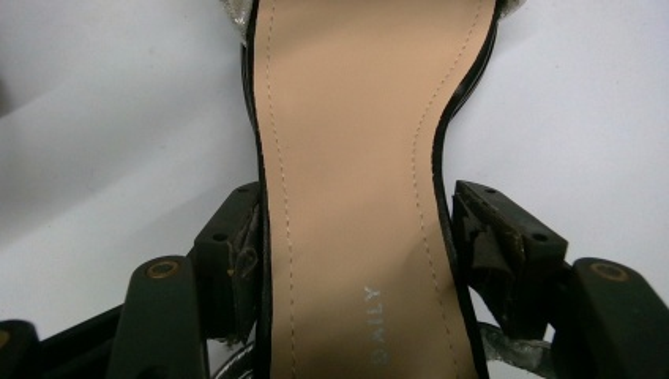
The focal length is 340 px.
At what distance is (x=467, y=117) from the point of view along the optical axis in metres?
0.126

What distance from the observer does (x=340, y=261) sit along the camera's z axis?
0.232 ft

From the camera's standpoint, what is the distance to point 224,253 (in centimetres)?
6.7

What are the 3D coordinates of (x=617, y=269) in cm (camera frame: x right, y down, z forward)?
(5.3, 1.5, 6.4)

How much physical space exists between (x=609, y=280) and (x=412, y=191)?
44mm

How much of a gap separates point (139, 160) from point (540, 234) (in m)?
0.118

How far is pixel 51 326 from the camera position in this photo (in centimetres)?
10.8

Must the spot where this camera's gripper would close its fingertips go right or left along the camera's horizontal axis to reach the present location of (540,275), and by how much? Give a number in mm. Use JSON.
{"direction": "right", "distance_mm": 31}

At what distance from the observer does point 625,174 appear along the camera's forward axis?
129mm

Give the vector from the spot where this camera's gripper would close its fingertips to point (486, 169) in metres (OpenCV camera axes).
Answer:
(0.046, -0.015, 0.011)

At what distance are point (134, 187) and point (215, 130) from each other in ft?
0.106

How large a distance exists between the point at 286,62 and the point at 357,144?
3.4cm

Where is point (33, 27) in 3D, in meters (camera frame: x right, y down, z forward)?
(-0.101, -0.054, 0.114)

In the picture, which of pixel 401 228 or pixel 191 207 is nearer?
pixel 401 228

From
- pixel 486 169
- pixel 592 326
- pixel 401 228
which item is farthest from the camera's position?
pixel 486 169

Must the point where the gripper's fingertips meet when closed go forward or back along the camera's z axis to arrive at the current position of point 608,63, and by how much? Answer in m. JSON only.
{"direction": "forward", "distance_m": 0.019}

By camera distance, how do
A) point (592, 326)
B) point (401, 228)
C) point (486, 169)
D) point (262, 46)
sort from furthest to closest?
point (486, 169)
point (262, 46)
point (401, 228)
point (592, 326)

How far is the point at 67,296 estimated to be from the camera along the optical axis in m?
0.109

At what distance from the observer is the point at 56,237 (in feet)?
0.361

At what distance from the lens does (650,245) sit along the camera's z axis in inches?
5.04

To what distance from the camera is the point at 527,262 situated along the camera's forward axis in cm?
6.6

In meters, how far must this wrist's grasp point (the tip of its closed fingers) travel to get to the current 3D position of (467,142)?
0.047

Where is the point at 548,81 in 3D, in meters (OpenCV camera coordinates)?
(0.082, -0.041, 0.130)

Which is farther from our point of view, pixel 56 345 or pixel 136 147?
pixel 136 147

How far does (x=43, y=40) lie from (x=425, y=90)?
0.127m

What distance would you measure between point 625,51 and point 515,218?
114 mm

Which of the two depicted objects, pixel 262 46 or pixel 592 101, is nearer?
pixel 262 46
